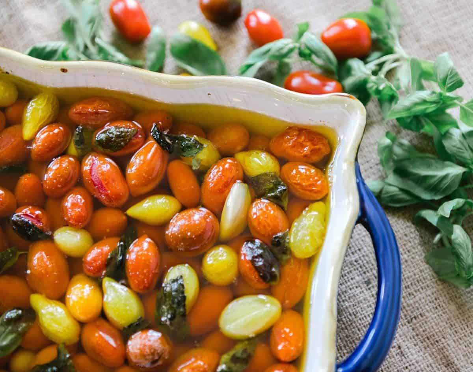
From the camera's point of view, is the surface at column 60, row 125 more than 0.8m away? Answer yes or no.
No.
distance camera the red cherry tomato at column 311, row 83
0.450m.
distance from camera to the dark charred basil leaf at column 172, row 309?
0.367m.
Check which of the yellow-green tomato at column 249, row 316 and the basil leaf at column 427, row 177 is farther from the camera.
The basil leaf.
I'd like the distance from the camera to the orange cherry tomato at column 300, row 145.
0.388m.
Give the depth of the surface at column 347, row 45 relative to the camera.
0.460m.
